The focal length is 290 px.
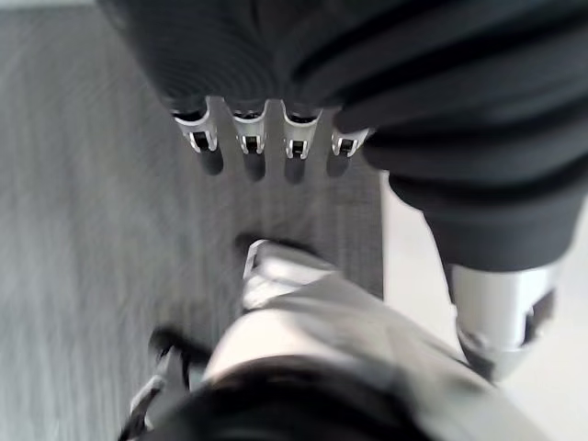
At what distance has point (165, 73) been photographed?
2.66 inches

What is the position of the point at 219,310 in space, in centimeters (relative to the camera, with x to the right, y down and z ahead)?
(-17.3, 15.7, 61.4)

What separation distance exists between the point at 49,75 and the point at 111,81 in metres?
0.12

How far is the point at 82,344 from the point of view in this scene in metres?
0.59

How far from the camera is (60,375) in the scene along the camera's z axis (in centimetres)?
58.7

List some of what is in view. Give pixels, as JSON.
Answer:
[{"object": "dark striped floor", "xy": [84, 184]}]

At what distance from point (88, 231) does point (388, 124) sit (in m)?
0.68

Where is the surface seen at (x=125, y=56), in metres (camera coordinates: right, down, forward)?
(-0.348, -0.362, 0.573)

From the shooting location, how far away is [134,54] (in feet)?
0.20

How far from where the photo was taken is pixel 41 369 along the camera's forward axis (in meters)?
0.58

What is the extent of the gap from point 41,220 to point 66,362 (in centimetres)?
29.2

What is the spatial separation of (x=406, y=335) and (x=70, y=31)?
2.593 ft

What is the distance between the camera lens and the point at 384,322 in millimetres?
173

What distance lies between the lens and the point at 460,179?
0.194 feet

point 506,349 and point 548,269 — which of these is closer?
point 548,269

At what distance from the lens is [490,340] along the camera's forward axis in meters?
0.12

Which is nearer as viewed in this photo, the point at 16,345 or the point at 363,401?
the point at 363,401

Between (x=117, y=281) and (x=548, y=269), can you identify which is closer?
(x=548, y=269)
